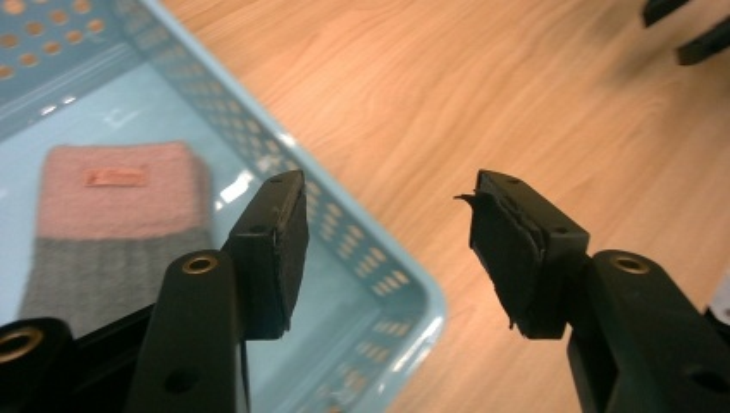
Between the spot at pixel (625, 135) and the basket seen at (379, 279), the distance is 26.0 cm.
Between the spot at pixel (522, 117) and the sock seen at (116, 219), the distance is 29.3 cm.
Between the spot at pixel (593, 172) and the spot at pixel (257, 110), the distance is 26.3 cm.
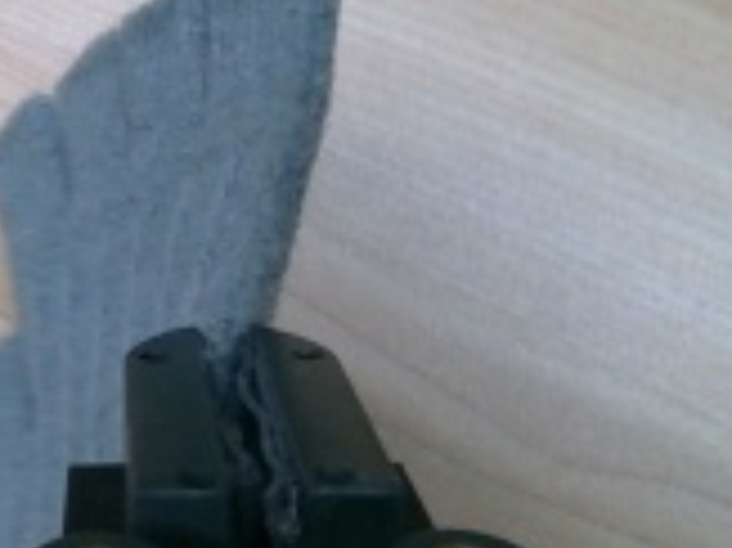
Between the bench seen at (716, 208) and the spot at pixel (352, 496), the distance is 13.7 cm.
Between the spot at pixel (595, 303) and the spot at pixel (563, 123), the distance is 3.6 cm.
Between the spot at pixel (617, 424) and the spot at pixel (639, 433), the distance is 0.4 cm.
